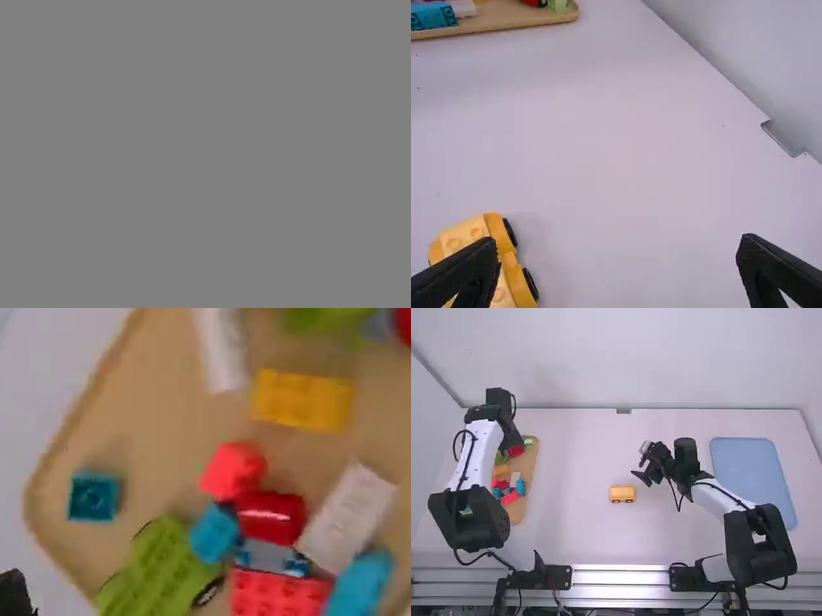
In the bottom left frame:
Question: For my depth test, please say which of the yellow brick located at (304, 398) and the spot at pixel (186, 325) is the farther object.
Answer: the spot at pixel (186, 325)

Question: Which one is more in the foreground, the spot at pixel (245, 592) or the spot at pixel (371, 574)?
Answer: the spot at pixel (371, 574)

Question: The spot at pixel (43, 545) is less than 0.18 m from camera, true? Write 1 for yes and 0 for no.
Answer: 0

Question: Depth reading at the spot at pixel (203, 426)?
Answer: 0.340 m

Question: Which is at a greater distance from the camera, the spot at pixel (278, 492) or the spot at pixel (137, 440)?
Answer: the spot at pixel (137, 440)

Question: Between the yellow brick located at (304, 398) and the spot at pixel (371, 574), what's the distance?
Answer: 0.105 m

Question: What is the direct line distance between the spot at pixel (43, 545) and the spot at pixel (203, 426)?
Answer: 0.166 m

